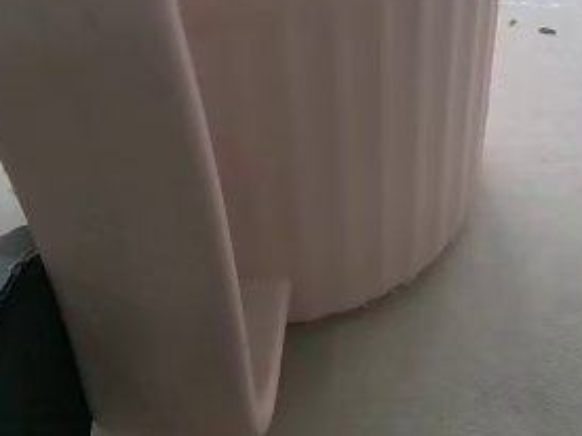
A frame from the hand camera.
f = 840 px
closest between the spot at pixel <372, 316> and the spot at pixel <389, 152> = spot at pixel <389, 152>
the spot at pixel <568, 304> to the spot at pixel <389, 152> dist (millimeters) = 40
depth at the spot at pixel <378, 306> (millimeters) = 124
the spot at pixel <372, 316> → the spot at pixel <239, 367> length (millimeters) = 43
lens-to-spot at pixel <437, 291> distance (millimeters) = 125
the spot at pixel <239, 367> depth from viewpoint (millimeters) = 83
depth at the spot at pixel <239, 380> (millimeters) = 85
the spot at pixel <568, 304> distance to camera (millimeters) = 121
